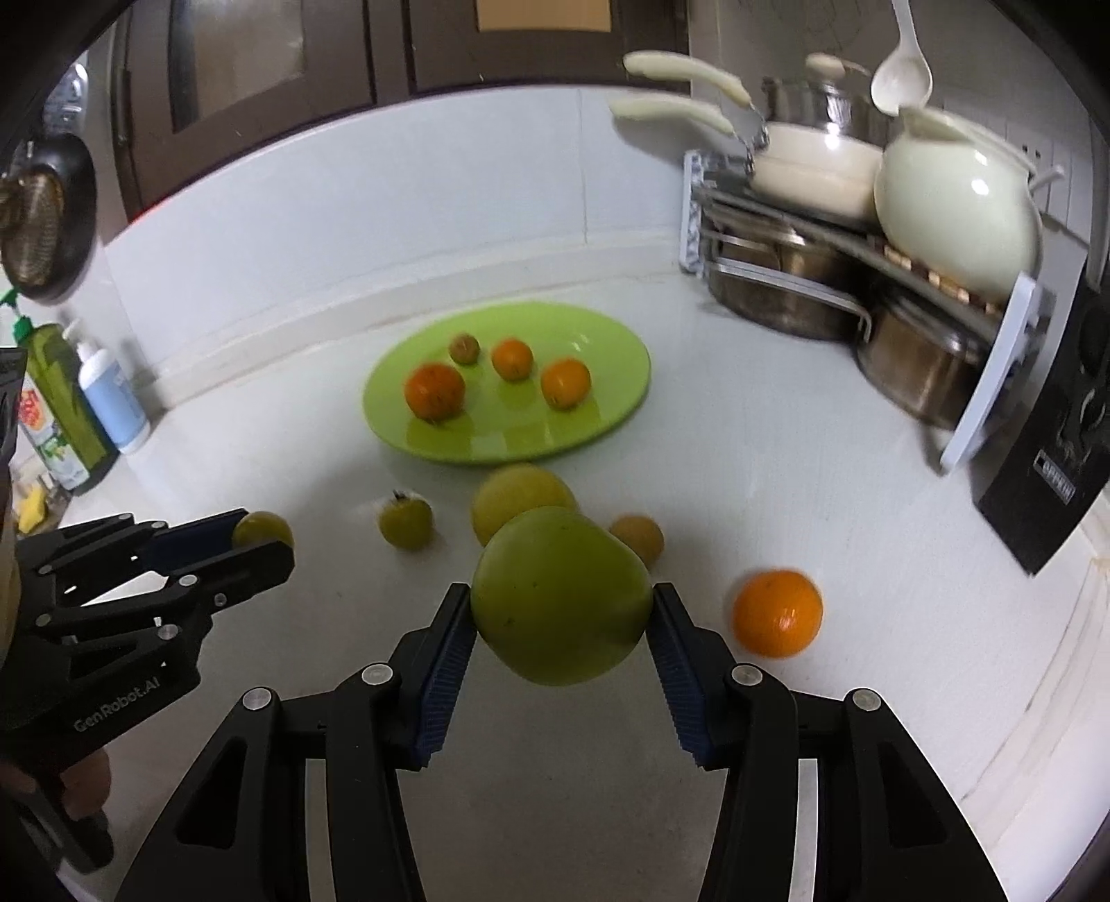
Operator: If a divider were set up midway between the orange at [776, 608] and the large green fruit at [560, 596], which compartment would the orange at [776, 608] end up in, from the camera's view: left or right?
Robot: Right
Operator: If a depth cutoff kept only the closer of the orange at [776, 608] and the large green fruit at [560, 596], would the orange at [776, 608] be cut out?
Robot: Yes
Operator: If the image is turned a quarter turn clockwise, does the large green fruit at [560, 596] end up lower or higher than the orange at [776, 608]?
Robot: Higher
